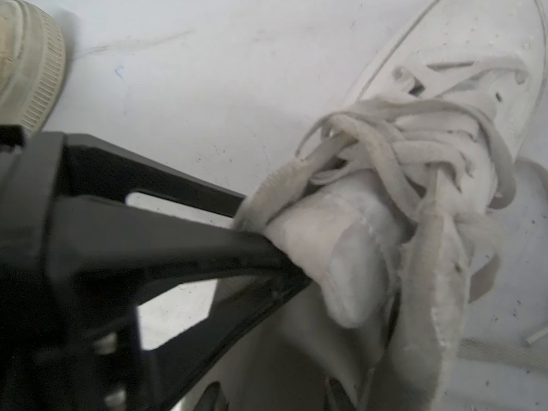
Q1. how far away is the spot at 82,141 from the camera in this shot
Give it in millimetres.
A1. About 97 millimetres

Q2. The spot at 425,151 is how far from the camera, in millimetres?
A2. About 103 millimetres

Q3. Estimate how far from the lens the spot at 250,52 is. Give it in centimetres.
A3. About 27.2 centimetres

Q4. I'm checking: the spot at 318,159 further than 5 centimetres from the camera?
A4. Yes

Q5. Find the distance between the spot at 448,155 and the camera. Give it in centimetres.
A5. About 10.2 centimetres

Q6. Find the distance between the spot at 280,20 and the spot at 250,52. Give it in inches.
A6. About 1.5 inches

